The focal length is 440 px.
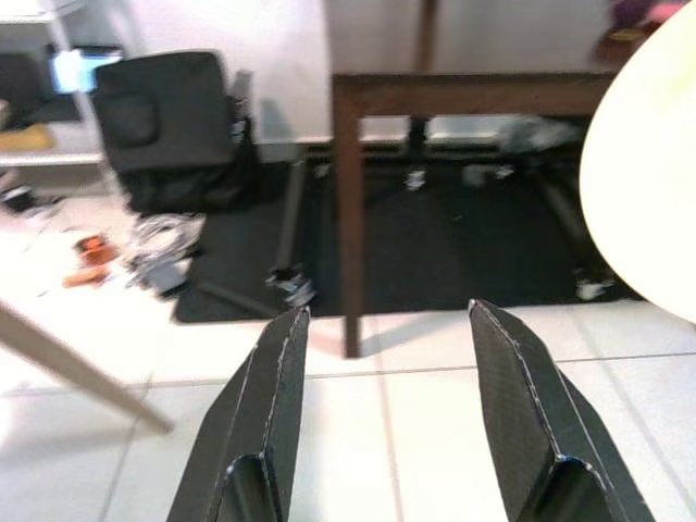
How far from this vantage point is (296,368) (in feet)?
0.310

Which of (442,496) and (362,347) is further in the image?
(362,347)

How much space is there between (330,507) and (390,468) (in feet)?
0.433

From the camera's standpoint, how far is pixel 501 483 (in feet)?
0.287

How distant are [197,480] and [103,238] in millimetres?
1398

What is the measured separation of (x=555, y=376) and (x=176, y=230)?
4.591ft

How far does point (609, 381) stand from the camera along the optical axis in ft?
3.188

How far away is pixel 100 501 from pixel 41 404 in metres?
0.279

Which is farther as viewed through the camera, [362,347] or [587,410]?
[362,347]

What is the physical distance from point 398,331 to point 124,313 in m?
0.696

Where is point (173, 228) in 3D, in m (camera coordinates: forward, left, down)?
(1.359, 0.549, -0.092)

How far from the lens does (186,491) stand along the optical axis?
0.065 metres

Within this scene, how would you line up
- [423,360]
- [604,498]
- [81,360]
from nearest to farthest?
[604,498]
[81,360]
[423,360]

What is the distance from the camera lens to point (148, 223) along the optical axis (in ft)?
4.514

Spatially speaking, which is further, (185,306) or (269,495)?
(185,306)

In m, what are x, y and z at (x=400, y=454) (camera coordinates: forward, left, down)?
(0.855, -0.094, 0.378)

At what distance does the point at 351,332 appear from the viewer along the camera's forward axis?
0.960 metres

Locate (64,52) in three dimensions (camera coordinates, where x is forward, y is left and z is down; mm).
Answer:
(1207, 787, -565)

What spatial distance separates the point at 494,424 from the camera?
3.70 inches

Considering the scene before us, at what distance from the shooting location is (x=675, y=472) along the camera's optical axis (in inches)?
32.42

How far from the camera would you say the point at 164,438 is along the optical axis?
0.881 meters

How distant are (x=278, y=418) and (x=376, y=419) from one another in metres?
0.887

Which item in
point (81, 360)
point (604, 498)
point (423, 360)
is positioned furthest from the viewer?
point (423, 360)
